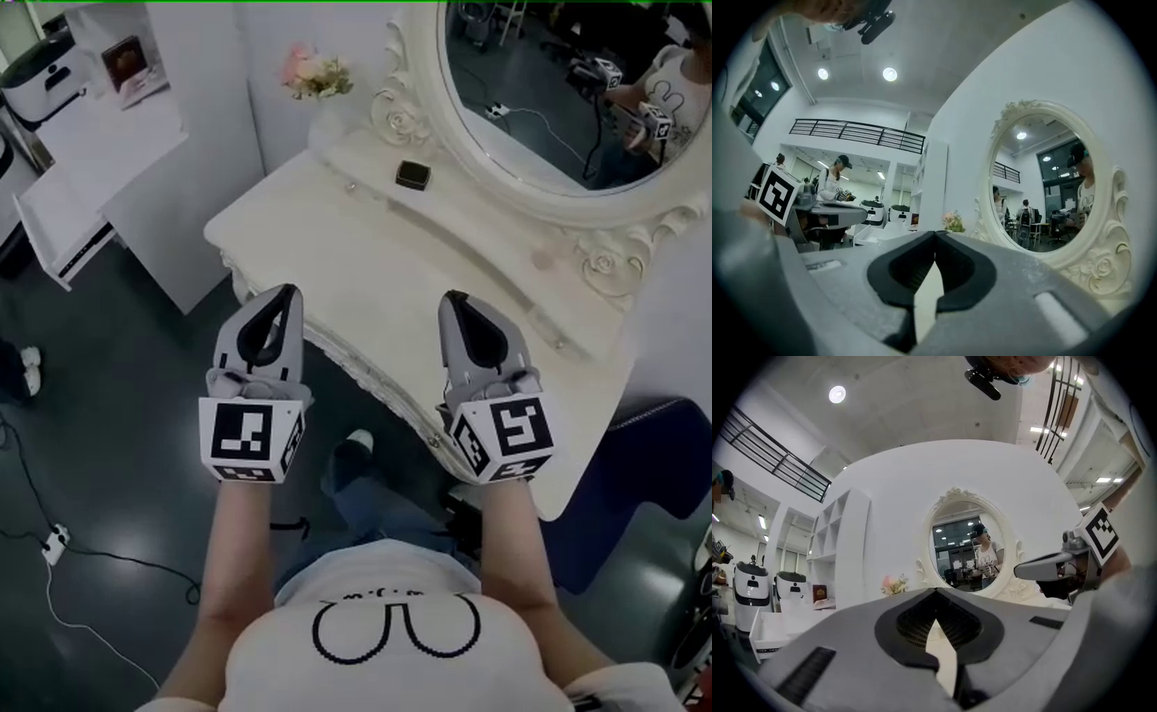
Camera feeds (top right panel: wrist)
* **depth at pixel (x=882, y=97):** 346.2cm
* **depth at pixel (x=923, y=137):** 364.1cm
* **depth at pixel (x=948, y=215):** 59.8cm
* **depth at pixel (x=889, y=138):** 330.8cm
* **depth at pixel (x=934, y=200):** 105.8cm
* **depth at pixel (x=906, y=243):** 7.6cm
